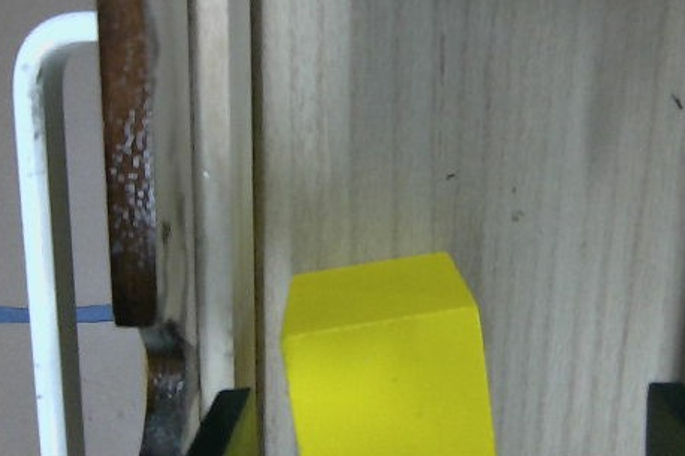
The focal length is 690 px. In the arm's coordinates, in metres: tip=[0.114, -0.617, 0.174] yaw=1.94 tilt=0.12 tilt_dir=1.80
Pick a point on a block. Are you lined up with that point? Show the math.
Block: at (383, 355)
Going straight down, the gripper lands at: (442, 394)
Offset right in the image: about -0.013 m
Offset up in the image: about 0.010 m
Image right, in the arm's axes = (cos(yaw), sin(yaw)) = (cos(1.94), sin(1.94)) = (-0.361, 0.933)
Image up, in the arm's axes = (-sin(yaw), cos(yaw)) = (-0.933, -0.361)
Move = offset right * image right + offset up * image up = -0.013 * (-0.361, 0.933) + 0.010 * (-0.933, -0.361) = (-0.005, -0.016) m
Goal = tip + move = (0.114, -0.617) + (-0.005, -0.016) = (0.109, -0.633) m
Length of the move = sqrt((-0.005)^2 + (-0.016)^2) = 0.017 m
Lined up (within 0.02 m)? 0.017 < 0.02, so yes
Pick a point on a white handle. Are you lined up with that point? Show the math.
White handle: at (62, 35)
Going straight down, the gripper lands at: (442, 394)
Offset right in the image: about -0.085 m
Offset up in the image: about 0.087 m
Image right, in the arm's axes = (cos(yaw), sin(yaw)) = (cos(1.94), sin(1.94)) = (-0.361, 0.933)
Image up, in the arm's axes = (-sin(yaw), cos(yaw)) = (-0.933, -0.361)
Move = offset right * image right + offset up * image up = -0.085 * (-0.361, 0.933) + 0.087 * (-0.933, -0.361) = (-0.050, -0.111) m
Goal = tip + move = (0.114, -0.617) + (-0.050, -0.111) = (0.064, -0.728) m
Length of the move = sqrt((-0.050)^2 + (-0.111)^2) = 0.122 m
Lined up (within 0.02 m)? 0.122 >= 0.02, so no
